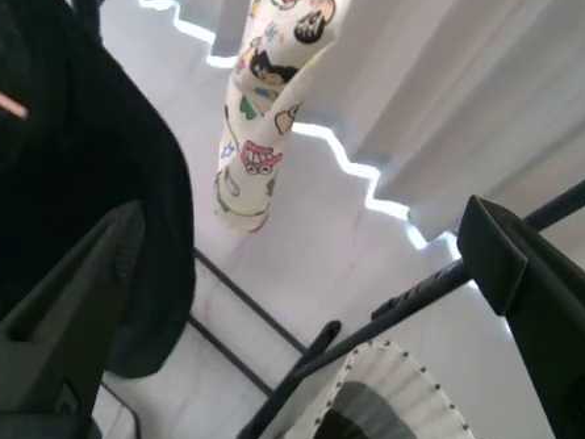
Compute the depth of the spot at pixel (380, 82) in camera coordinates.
1.185 m

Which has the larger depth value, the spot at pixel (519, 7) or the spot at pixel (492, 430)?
The spot at pixel (492, 430)

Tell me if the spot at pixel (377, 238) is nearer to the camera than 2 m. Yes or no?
Yes

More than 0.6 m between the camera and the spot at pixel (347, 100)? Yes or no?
Yes

